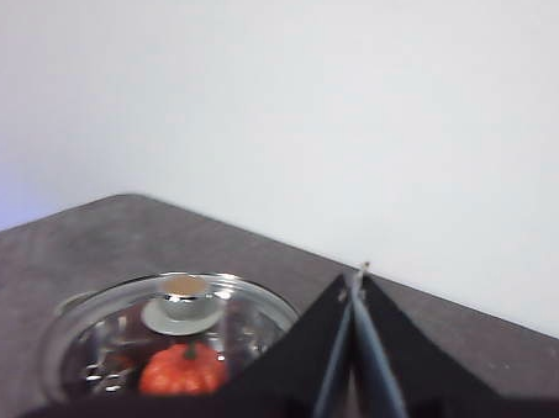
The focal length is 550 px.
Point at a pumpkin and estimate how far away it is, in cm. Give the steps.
Pixel: (184, 371)
Edges: (144, 368), (226, 368)
Span in pixels = 226 - 144 = 82 px
Physical span ≈ 7.7 cm
Depth = focal length × physical span / span in pixels = 550 × 7.7 / 82 = 51.6 cm
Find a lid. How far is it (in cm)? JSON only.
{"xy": [172, 334], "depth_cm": 48.4}
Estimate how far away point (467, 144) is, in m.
0.83
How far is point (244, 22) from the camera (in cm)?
95.1
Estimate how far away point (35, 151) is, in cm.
129.3
